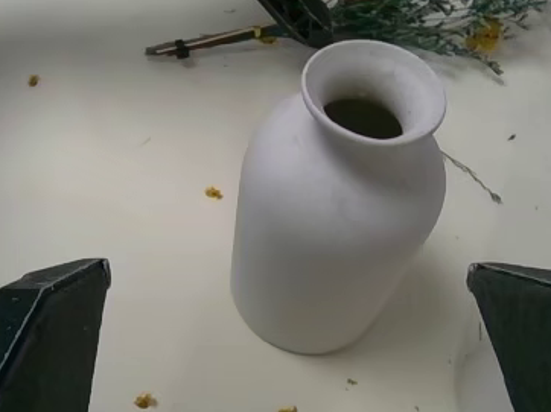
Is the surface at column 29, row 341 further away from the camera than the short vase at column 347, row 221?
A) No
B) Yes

A

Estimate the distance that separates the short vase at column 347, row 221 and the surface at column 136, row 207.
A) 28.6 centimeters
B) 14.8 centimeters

B

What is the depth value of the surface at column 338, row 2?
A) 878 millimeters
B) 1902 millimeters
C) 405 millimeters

C

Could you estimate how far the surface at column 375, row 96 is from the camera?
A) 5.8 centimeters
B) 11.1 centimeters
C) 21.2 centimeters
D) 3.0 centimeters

C

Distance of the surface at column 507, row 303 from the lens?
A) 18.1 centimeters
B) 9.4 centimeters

B

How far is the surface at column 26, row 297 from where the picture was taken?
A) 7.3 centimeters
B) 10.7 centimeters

A

